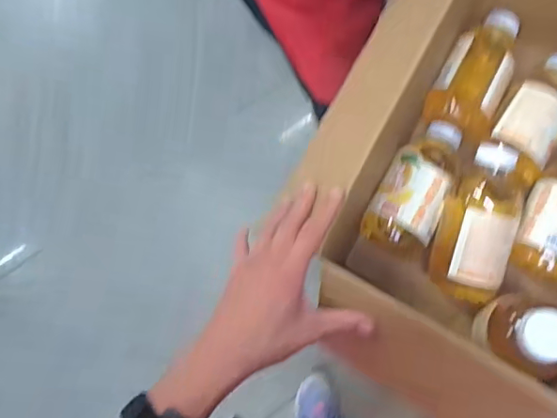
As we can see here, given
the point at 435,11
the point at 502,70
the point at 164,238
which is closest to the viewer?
the point at 435,11

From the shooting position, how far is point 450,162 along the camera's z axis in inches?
21.42

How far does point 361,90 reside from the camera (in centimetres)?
51.5

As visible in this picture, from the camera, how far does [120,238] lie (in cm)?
186.0

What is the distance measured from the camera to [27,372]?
1.73 meters

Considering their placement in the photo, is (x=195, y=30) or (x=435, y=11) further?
(x=195, y=30)

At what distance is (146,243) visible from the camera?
6.257ft

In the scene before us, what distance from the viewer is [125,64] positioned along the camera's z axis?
183.2 cm

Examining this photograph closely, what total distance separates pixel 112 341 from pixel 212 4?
3.909 feet

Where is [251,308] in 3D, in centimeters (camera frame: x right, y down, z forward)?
(-2.1, 8.1, 43.5)

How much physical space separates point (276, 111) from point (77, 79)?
68.7cm

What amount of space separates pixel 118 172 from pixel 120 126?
156 mm

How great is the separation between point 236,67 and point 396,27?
4.580ft

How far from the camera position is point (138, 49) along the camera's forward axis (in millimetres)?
1830

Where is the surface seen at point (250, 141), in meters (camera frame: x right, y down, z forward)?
(-0.101, -0.254, 1.962)

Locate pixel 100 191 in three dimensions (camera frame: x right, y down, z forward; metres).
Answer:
(-0.588, -0.062, 1.817)

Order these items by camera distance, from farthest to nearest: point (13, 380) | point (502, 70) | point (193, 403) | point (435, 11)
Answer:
point (13, 380)
point (502, 70)
point (435, 11)
point (193, 403)

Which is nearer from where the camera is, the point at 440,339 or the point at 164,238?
the point at 440,339

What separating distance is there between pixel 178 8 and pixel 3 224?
0.90m

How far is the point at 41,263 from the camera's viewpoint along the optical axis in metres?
1.75

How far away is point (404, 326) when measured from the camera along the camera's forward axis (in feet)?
1.45

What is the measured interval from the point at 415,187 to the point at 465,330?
0.16 metres

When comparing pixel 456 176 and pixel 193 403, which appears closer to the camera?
pixel 193 403
